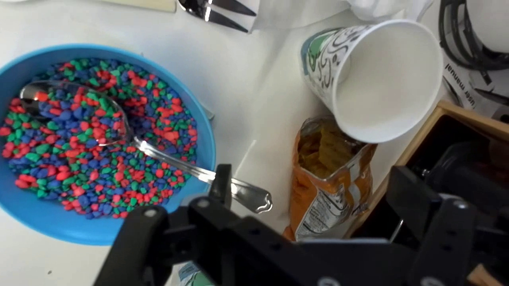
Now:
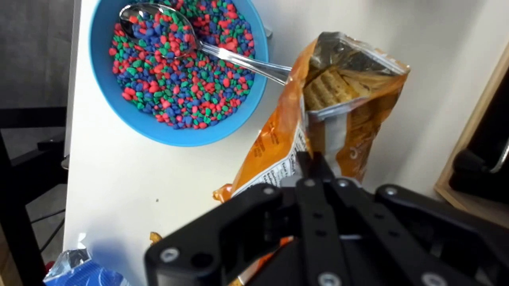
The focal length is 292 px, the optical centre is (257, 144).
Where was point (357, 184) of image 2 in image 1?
on the gripper
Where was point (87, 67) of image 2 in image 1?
out of view
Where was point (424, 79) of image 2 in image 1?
hidden
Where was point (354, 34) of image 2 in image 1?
[291, 126]
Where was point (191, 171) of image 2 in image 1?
hidden
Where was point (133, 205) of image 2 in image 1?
[13, 281]
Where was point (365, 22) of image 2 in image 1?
[302, 118]
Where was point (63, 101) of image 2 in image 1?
out of view
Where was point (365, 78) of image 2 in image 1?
hidden
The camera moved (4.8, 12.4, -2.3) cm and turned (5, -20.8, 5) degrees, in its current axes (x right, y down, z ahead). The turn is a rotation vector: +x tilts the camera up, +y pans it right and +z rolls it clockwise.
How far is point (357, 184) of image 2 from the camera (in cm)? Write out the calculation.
Match in image 1: it moves with the camera, so can't triangulate
Depth ≈ 13.0 cm
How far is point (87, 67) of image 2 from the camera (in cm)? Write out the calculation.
Match in image 1: out of view, so can't triangulate
Depth ≈ 36.8 cm
